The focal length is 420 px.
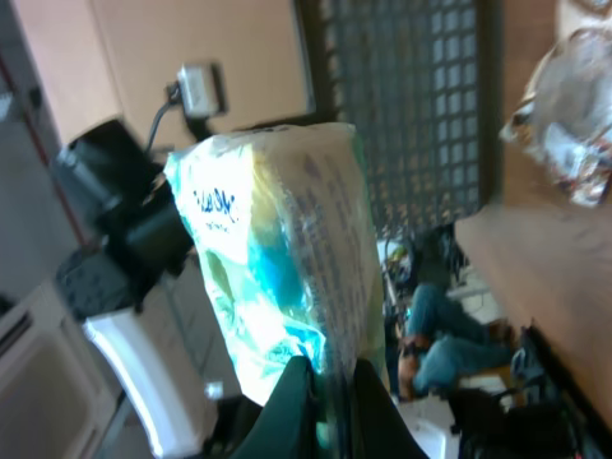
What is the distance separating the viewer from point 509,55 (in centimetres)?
53.1

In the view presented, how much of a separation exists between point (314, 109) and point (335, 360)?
50.3 centimetres

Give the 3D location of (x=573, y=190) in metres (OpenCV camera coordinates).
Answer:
(0.264, -0.038, 0.384)

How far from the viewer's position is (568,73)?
0.359m

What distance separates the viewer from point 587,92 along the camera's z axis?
0.338 m

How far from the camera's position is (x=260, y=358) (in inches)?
4.03

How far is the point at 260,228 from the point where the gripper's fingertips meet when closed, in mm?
40

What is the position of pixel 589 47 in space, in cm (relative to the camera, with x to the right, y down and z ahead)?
(23.7, -15.2, 32.2)

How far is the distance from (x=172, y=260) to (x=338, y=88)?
0.312m

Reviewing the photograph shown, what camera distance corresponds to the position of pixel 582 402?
0.460 metres

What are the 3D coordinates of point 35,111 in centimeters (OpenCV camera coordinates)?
(-227.3, -99.6, 367.3)

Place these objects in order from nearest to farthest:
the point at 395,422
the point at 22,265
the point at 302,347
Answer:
the point at 395,422, the point at 302,347, the point at 22,265

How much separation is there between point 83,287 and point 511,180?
546 mm

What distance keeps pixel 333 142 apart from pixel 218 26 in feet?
2.910

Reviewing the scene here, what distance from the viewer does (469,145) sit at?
58.9 cm

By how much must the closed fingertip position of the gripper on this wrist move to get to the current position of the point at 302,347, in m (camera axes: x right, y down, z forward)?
(-0.009, -0.009, -0.006)

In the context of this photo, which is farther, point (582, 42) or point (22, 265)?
point (22, 265)

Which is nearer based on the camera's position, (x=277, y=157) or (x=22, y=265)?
(x=277, y=157)

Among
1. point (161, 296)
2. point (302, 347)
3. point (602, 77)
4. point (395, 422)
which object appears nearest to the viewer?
point (395, 422)

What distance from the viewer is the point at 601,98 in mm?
328

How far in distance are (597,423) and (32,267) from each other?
3923mm

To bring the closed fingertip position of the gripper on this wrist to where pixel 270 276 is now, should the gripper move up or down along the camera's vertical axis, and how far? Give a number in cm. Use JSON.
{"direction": "up", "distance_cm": 2.5}

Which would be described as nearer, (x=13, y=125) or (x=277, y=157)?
(x=277, y=157)

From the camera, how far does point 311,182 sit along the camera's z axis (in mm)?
82

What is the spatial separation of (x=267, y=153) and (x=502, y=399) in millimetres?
530

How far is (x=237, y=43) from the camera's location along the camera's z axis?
868 mm

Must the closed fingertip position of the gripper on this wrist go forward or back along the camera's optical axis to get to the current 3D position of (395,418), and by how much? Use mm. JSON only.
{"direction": "back", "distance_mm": 30}
